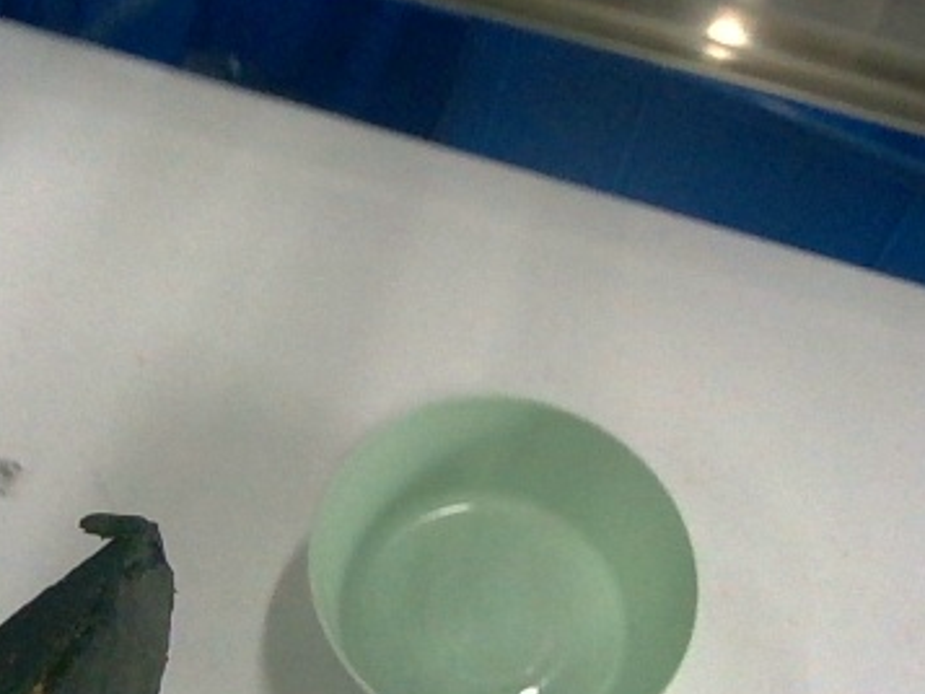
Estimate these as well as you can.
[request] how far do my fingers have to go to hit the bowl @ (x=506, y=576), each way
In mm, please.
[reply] left: 14, down: 181, forward: 189
